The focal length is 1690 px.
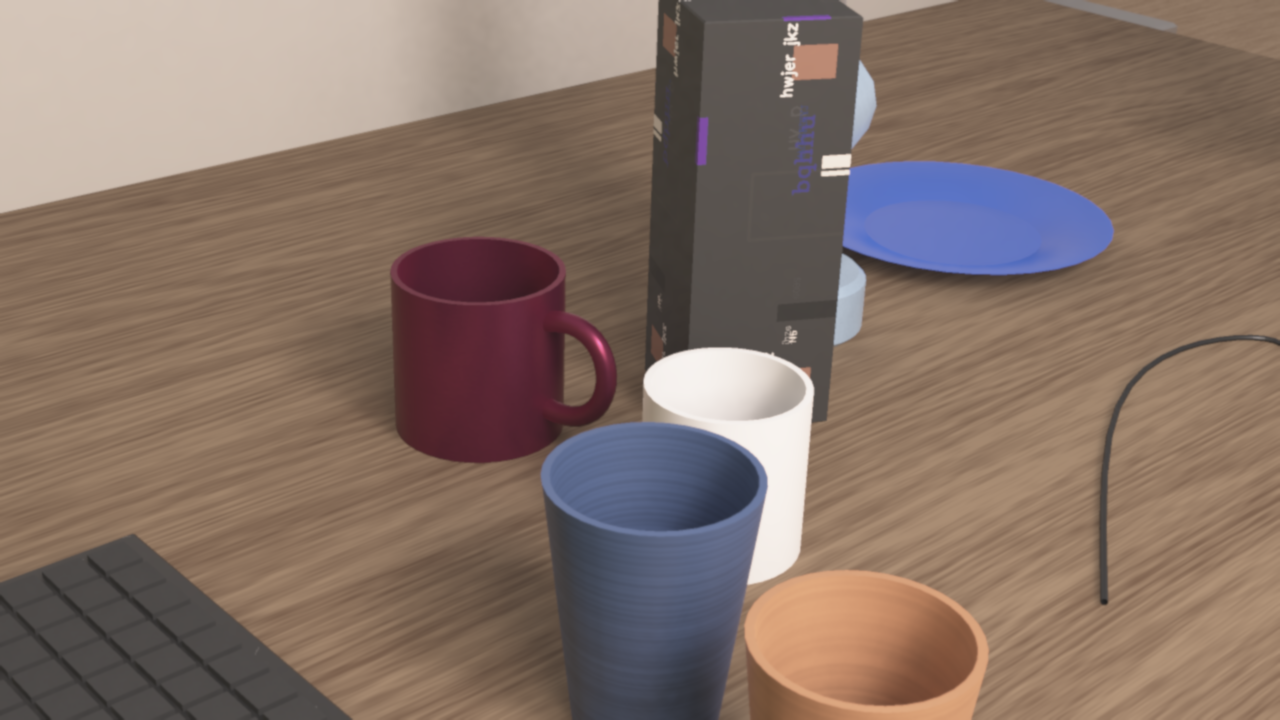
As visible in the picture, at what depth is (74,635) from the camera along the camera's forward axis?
0.631 meters

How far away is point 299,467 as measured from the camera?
78.2 centimetres

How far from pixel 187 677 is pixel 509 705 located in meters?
0.117

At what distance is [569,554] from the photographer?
570mm

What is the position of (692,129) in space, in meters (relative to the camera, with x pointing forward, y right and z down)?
(0.763, 0.024, -0.104)

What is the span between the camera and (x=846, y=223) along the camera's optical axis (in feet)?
3.470

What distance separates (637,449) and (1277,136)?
0.837 m

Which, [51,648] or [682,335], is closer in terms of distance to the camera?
[51,648]

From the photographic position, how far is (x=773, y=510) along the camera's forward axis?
0.696 metres

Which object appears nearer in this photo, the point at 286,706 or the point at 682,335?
the point at 286,706

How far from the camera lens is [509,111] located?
1.269 metres

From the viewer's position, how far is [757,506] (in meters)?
0.568

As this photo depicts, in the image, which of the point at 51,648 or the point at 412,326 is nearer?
the point at 51,648

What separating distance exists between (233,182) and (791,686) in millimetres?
735

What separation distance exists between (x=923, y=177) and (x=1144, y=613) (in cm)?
49.0

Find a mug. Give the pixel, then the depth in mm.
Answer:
(487, 351), 766 mm

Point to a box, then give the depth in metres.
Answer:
[751,179], 0.770 metres

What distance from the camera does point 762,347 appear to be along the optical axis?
81.0cm

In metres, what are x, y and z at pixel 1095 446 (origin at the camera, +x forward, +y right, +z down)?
(0.825, 0.222, 0.042)
